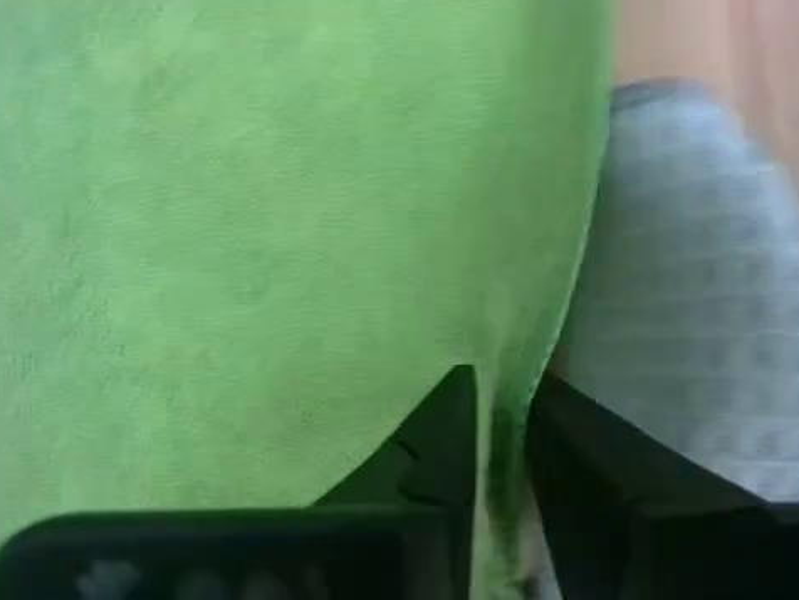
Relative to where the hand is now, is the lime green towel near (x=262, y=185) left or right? Hmm, left.
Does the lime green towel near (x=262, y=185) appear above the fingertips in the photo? Yes.
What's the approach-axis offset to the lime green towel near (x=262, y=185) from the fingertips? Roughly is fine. 4 cm in the pointing direction.
